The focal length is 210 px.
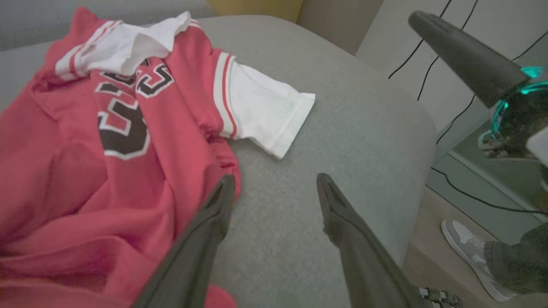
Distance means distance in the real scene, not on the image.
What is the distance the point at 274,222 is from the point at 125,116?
0.419ft

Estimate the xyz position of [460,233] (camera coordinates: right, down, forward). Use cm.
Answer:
(67.4, 25.3, 73.7)

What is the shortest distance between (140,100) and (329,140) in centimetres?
18.6

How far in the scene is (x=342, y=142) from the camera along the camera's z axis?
24.7cm

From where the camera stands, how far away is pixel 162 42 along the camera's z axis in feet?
0.662

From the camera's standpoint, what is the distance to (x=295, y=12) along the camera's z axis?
74.1cm

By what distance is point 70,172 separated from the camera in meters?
0.104

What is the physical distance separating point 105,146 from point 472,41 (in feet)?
0.727

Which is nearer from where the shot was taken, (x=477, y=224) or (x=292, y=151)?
(x=292, y=151)

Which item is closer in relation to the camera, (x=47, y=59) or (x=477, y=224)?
(x=47, y=59)

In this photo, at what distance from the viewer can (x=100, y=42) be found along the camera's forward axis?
18.3 centimetres

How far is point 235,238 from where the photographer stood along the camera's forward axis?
148 mm

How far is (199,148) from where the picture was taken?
14.0 centimetres

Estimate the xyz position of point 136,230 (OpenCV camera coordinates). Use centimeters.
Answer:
(-6.8, 3.3, 10.1)

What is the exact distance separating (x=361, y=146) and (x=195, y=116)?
0.194 m

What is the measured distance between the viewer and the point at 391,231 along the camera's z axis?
21.5cm

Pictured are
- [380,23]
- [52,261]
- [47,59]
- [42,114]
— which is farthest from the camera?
[380,23]

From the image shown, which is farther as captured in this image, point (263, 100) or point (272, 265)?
point (263, 100)

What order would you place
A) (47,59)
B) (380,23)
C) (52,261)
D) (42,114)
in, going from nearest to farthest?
(52,261) → (42,114) → (47,59) → (380,23)

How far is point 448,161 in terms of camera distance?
33.47 inches

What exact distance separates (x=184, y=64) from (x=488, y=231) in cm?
130.4

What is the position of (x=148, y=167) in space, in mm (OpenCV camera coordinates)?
(-77, 2, 126)
